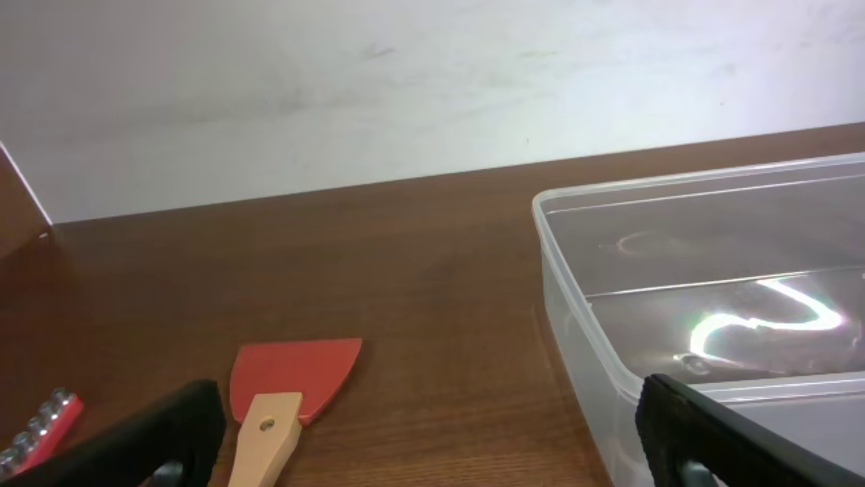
If the gripper's shell got scuffed by the screwed cream handle, which side, left or right in the camera's view, would the scuff most likely be on? Answer: left
A hand reaching in from which edge of the photo is less likely to knock the screwed cream handle, left or right? Answer: right
Is a right pan the correct fix for the scraper being off-centre? Answer: no
Which direction, right or left, in the camera's frame, would you tell someone to slide the gripper so it sits level with the scraper side to side? Answer: left
